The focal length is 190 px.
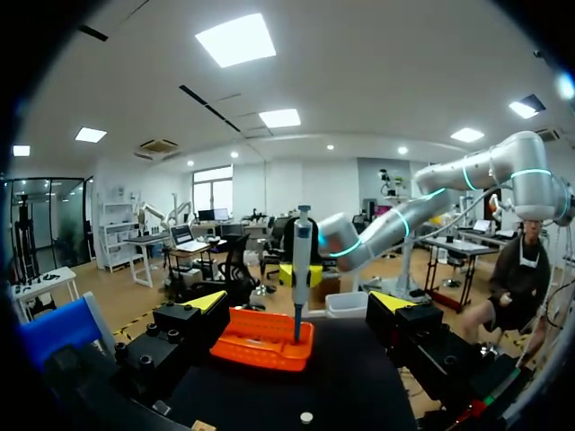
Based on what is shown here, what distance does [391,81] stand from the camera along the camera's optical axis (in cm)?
157.5

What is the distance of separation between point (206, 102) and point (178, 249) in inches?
75.98

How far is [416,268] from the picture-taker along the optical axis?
299.7cm

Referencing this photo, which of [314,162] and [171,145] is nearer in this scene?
[171,145]

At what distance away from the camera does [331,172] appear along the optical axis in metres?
5.127

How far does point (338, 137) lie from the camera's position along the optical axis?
11.651 feet

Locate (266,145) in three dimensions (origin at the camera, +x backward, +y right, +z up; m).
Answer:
(-3.916, -0.677, 1.754)

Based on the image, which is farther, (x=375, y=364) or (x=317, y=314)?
(x=317, y=314)

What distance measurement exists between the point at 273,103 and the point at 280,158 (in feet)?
9.260

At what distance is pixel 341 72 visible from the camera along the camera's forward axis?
1.567 metres

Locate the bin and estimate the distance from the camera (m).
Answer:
[261, 339], 0.496 m

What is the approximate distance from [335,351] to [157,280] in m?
3.325

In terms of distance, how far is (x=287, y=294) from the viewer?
242.1 cm

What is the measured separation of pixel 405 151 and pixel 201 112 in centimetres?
457.1

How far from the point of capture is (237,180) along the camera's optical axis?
209.72 inches

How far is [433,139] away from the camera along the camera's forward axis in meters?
3.086

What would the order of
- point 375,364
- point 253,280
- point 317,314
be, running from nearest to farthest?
point 375,364
point 253,280
point 317,314

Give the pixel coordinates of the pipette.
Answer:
(298,270)

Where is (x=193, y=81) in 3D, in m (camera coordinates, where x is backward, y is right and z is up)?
(-1.439, -1.156, 1.603)
